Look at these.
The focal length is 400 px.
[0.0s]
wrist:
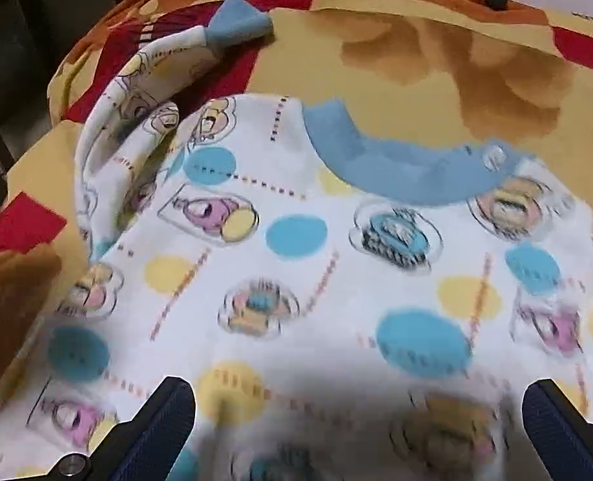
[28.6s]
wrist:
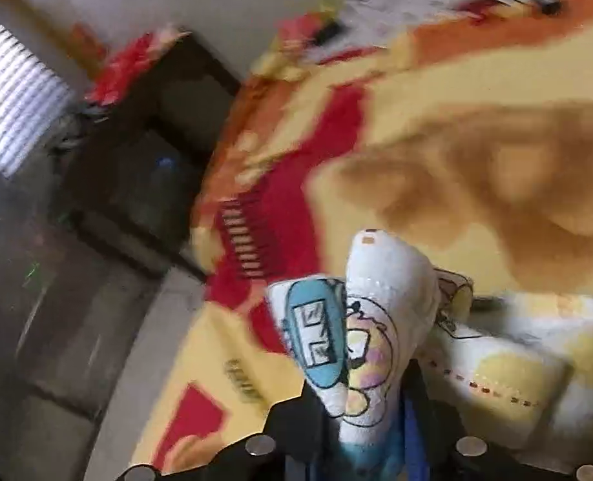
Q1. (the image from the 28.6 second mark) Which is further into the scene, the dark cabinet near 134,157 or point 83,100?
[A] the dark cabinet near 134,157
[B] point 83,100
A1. [A] the dark cabinet near 134,157

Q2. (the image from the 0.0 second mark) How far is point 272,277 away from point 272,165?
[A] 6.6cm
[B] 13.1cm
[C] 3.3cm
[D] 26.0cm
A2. [A] 6.6cm

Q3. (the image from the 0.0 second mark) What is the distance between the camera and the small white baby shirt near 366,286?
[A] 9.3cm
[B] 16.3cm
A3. [B] 16.3cm

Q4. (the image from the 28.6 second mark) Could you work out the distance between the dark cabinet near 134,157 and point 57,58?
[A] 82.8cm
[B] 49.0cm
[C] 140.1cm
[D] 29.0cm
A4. [A] 82.8cm

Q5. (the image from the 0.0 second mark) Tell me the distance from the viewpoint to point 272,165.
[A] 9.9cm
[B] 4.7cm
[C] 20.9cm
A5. [C] 20.9cm

